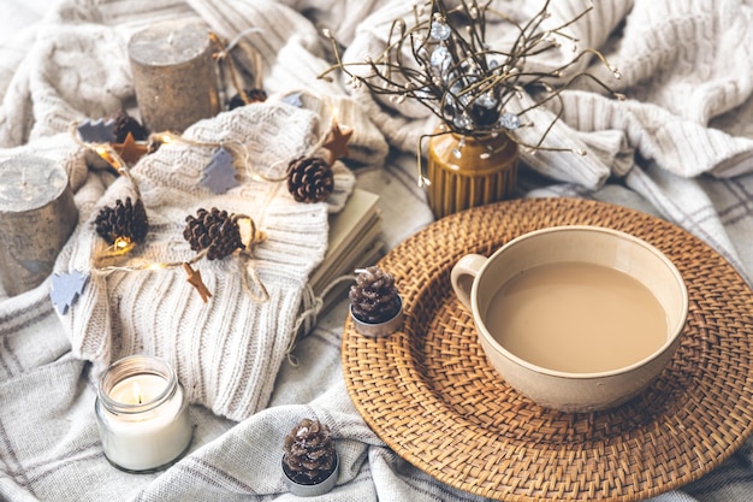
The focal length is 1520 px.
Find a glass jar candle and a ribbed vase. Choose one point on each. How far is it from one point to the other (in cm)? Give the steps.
Glass jar candle: at (142, 414), depth ~ 103.2 cm
Ribbed vase: at (469, 171), depth ~ 114.7 cm
Difference in the image plane ~ 28.5 cm
Depth difference = 114.7 - 103.2 = 11.5 cm
Straight-line distance = sqrt(difference in the image plane**2 + depth difference**2) = sqrt(28.5**2 + 11.5**2) = 30.7 cm
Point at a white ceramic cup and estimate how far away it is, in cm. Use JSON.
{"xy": [571, 249], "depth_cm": 105.3}
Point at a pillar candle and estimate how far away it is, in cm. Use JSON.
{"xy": [175, 75], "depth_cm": 119.9}
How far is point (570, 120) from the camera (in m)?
1.234
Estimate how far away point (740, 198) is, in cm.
121.0
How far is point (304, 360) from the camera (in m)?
1.113
